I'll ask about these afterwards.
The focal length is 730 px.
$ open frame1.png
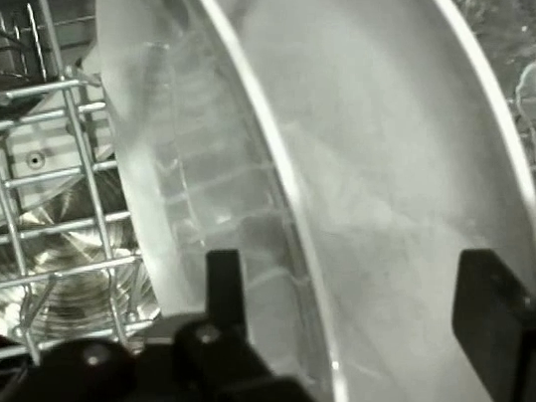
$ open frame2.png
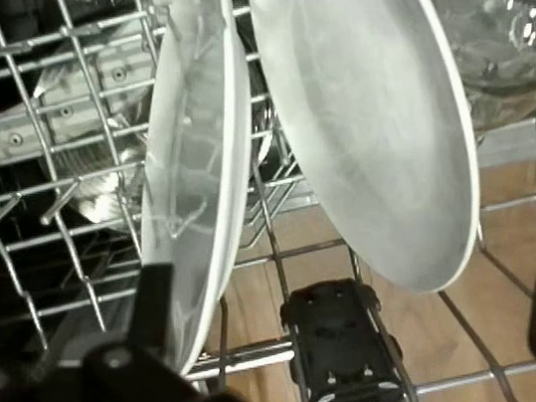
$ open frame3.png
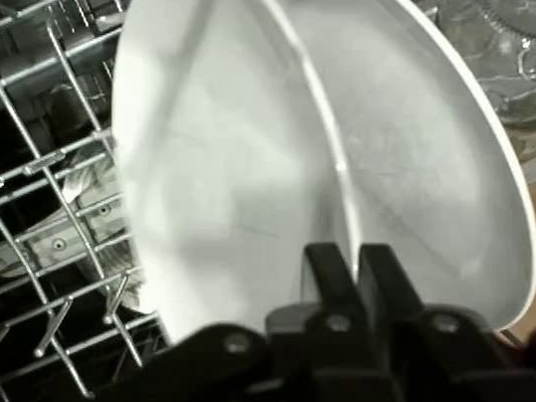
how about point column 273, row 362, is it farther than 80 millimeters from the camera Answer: Yes
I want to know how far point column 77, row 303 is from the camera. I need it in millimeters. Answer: 458 millimeters
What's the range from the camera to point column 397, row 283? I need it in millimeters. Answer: 147 millimeters
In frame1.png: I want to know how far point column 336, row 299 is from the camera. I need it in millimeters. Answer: 272 millimeters
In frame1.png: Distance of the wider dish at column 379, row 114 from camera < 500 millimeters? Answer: Yes
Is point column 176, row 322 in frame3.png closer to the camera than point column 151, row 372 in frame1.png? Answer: No
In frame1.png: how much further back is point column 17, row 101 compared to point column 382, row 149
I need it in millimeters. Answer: 110 millimeters
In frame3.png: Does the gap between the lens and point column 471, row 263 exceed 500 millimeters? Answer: No
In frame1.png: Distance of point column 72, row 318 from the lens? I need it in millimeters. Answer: 353 millimeters
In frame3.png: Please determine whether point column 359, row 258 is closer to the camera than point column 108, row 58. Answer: Yes
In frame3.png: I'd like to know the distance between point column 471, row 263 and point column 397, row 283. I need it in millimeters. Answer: 202 millimeters
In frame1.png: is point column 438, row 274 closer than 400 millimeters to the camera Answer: Yes
